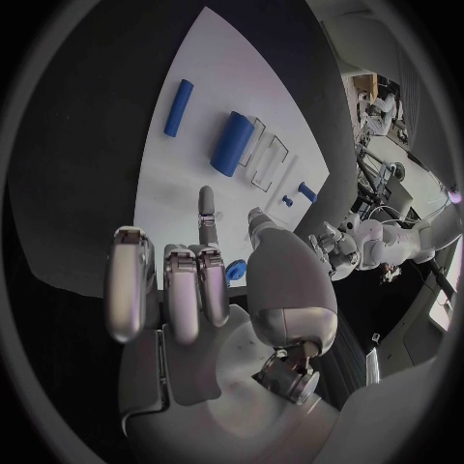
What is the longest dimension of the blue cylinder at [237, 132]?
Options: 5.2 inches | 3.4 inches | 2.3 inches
2.3 inches
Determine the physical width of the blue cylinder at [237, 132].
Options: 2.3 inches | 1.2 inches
1.2 inches
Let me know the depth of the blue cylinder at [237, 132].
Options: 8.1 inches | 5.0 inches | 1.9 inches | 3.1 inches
5.0 inches
